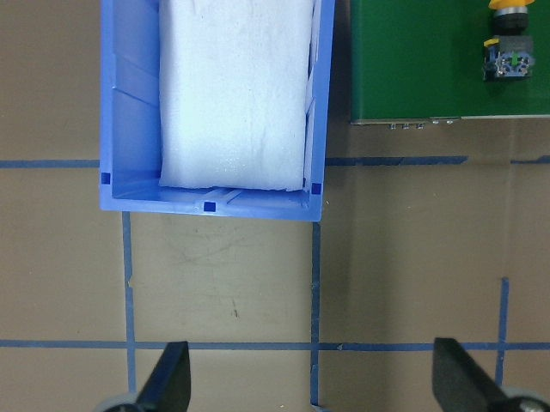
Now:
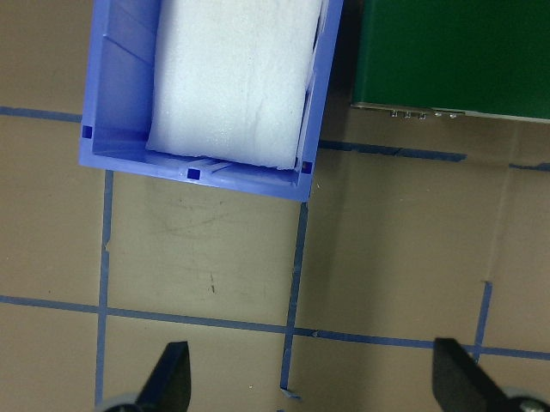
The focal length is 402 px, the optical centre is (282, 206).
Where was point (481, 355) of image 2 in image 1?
[506, 352]
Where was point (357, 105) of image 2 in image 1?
[356, 122]
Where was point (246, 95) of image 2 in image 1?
[249, 125]
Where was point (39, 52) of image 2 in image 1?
[49, 106]
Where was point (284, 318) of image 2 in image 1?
[308, 335]
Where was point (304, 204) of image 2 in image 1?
[316, 223]
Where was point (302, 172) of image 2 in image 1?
[312, 193]
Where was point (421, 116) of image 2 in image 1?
[419, 125]
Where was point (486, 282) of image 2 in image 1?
[502, 279]
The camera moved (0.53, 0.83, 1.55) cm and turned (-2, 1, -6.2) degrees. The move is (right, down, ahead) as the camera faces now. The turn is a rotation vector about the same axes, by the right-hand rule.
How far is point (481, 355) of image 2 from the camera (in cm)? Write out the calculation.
In image 1: (506, 352)
Lens distortion: small
Corrected for the turn = (506, 352) rotated by (2, -1, 6.2) degrees = (478, 357)
Shift in x = 478 − 481 = -3 px, too small to triangulate
Depth ≈ 52.4 cm
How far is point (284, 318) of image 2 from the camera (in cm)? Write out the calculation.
In image 1: (308, 335)
Lens distortion: small
Corrected for the turn = (308, 335) rotated by (2, -1, 6.2) degrees = (288, 321)
Shift in x = 288 − 284 = 4 px, too small to triangulate
Depth ≈ 51.4 cm
